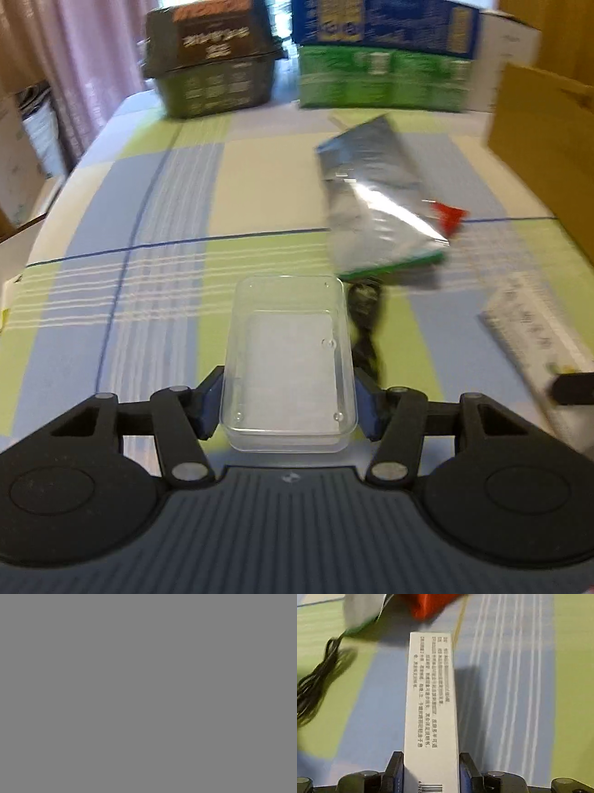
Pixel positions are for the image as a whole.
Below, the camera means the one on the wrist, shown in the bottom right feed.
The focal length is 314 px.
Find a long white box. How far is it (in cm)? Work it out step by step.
Pixel: (432, 731)
Edges: (404, 739), (458, 739)
Span in the image = 458 − 404 = 54 px
Physical span ≈ 2.3 cm
Depth = focal length × physical span ÷ span in the image = 314 × 2.3 ÷ 54 = 13.4 cm
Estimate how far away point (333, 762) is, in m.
0.216
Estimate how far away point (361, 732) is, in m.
0.223
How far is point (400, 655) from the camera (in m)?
0.250
